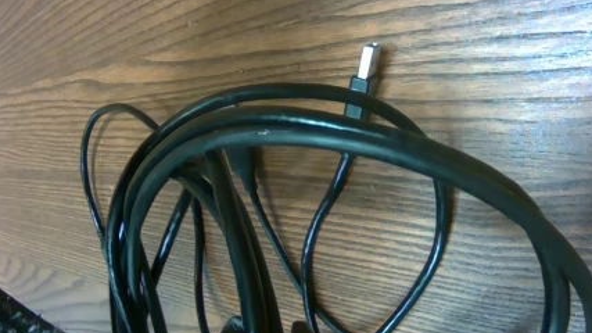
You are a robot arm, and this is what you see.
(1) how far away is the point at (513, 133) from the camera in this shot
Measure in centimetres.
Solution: 16.8 centimetres
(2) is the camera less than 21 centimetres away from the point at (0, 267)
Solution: no
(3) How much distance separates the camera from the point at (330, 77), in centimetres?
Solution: 21.0 centimetres
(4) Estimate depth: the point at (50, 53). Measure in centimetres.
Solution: 35.1 centimetres
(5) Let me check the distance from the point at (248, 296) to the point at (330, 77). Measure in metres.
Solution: 0.145 metres
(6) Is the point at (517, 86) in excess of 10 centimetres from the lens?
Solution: yes
